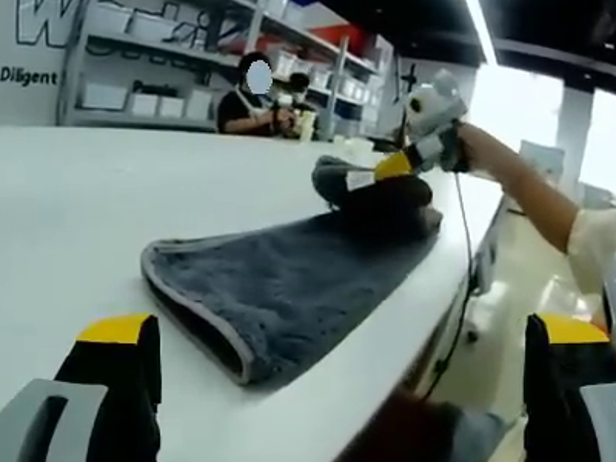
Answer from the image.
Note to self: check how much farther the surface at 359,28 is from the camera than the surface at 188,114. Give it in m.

2.06m

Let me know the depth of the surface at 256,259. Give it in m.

0.31m

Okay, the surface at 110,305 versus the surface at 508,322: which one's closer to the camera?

the surface at 110,305

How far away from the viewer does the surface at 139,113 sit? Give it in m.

2.24m

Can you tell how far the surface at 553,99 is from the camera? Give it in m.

4.31m

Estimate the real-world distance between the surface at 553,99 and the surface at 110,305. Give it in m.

6.56m

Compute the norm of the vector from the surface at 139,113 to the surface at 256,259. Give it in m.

2.52m

